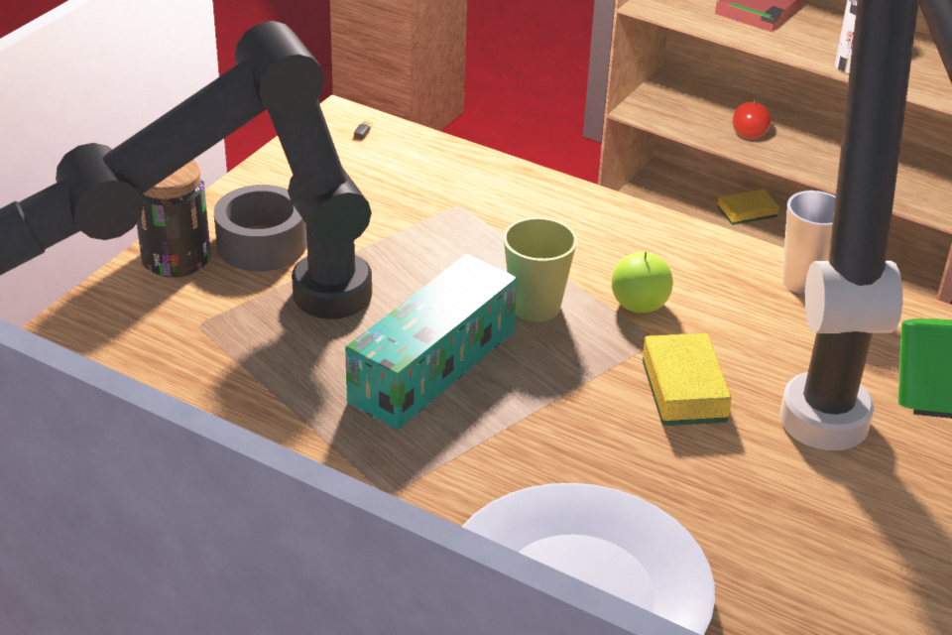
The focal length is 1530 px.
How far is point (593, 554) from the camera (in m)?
1.38
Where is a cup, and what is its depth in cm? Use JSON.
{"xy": [535, 274], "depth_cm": 159.9}
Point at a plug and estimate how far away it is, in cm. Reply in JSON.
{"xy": [362, 129], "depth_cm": 192.9}
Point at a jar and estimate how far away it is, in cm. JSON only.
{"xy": [176, 224], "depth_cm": 164.4}
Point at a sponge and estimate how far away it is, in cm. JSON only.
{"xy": [686, 379], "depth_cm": 153.2}
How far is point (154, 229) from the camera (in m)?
1.65
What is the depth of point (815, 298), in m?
1.43
